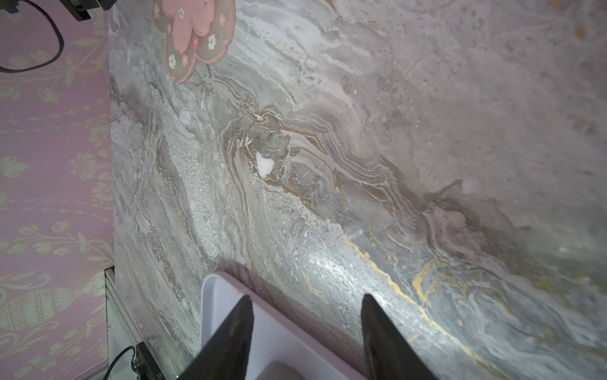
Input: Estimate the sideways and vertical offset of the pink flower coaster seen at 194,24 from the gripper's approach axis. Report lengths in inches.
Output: It's 4.2 in to the left and 4.9 in up in the gripper's frame.
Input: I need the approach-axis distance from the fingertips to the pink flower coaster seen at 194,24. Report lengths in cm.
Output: 19.5 cm or so.
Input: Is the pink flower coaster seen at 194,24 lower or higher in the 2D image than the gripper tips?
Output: The pink flower coaster seen at 194,24 is higher in the 2D image.
